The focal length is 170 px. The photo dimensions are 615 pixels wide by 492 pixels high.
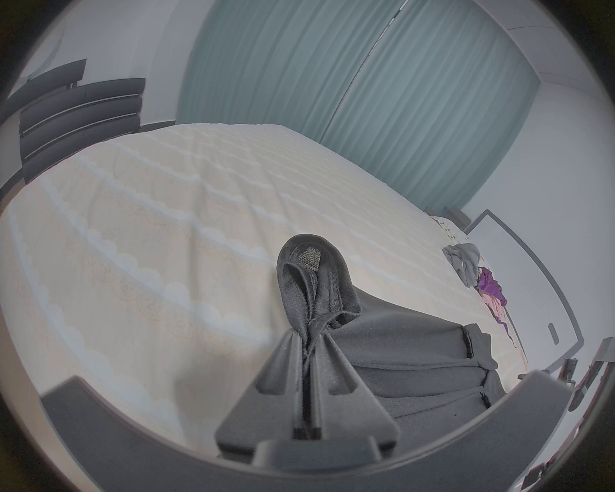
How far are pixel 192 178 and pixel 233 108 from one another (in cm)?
166.4

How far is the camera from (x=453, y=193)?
1.385 m

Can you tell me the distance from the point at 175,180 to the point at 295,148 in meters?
0.550

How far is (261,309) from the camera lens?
0.134 m

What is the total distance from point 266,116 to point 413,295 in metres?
1.706

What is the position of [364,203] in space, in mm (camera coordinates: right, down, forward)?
(177, -130, 480)

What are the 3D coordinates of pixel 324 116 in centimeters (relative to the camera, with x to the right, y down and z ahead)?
(15.1, -111.2, 119.8)

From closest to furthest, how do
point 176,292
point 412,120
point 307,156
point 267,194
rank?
1. point 176,292
2. point 267,194
3. point 307,156
4. point 412,120

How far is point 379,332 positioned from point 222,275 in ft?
0.546

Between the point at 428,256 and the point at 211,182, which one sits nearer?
the point at 211,182

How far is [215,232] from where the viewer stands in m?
0.164

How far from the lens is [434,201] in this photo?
4.891ft

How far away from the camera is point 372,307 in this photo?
0.176m

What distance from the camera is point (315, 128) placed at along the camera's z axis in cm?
127.5

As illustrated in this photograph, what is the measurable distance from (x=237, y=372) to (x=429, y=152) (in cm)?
188.9

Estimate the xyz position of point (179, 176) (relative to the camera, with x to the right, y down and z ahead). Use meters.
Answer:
(-0.186, -0.103, 0.196)

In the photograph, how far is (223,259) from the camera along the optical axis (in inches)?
5.87

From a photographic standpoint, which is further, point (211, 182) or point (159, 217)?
point (211, 182)

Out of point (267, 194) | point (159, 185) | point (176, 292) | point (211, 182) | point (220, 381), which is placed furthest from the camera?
point (267, 194)

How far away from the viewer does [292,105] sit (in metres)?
1.170

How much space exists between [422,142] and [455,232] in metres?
0.851

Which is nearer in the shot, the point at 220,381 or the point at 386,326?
the point at 220,381

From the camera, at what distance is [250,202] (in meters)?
0.227
